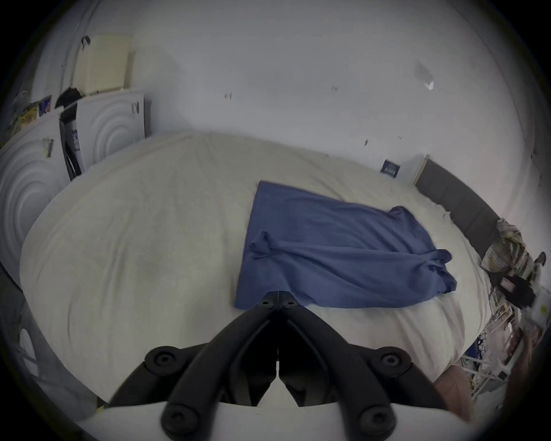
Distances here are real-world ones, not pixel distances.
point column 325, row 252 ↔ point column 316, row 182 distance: 31.4 cm
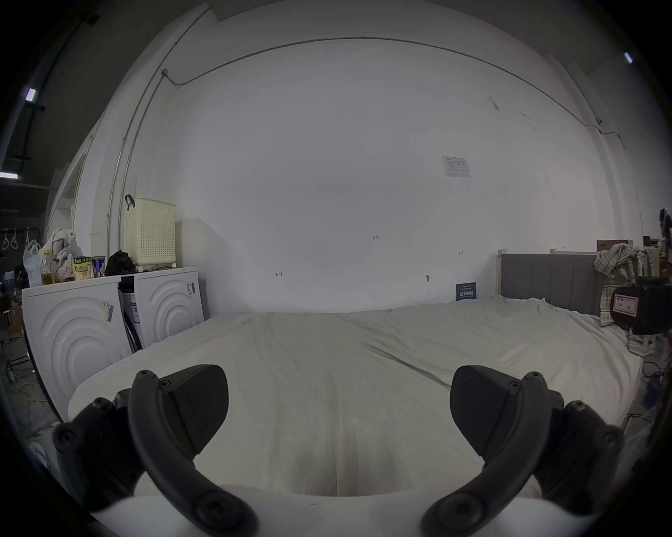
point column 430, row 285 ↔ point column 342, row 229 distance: 68.5 cm
